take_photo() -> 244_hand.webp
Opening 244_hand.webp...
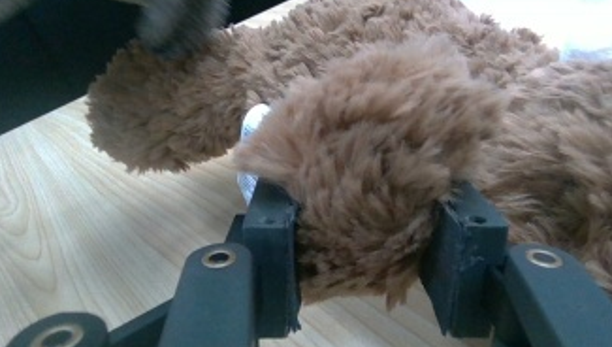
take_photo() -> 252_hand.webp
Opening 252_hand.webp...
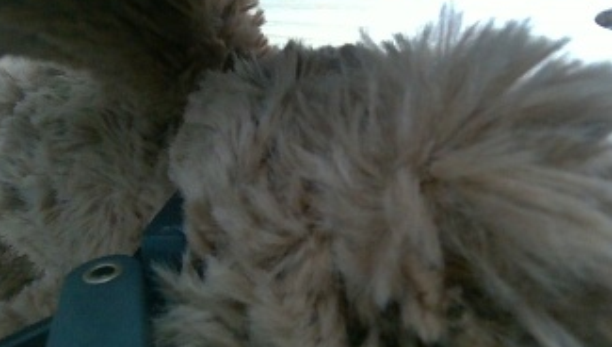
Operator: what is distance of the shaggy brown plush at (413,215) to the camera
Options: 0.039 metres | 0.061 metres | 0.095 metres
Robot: 0.061 metres
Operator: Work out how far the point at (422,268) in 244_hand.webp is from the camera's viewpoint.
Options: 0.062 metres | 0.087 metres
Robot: 0.087 metres
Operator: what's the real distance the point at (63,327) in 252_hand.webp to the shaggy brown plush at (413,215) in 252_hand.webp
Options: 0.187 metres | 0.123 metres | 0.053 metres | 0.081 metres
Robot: 0.053 metres
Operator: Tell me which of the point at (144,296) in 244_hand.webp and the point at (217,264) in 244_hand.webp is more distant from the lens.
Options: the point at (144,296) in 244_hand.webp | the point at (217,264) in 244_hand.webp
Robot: the point at (144,296) in 244_hand.webp
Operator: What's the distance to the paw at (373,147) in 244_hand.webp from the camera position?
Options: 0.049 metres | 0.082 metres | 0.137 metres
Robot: 0.082 metres
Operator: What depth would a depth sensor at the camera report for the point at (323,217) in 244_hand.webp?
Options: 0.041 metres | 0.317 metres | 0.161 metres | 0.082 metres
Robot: 0.082 metres
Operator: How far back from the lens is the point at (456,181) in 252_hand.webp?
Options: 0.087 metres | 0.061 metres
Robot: 0.061 metres
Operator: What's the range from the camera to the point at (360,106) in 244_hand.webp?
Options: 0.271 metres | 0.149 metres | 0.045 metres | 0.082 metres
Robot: 0.082 metres
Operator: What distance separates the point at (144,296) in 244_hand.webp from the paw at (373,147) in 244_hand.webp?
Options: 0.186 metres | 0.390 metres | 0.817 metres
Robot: 0.186 metres
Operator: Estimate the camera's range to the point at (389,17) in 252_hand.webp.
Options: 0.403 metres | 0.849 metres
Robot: 0.403 metres
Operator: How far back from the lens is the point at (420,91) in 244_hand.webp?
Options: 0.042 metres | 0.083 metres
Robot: 0.083 metres
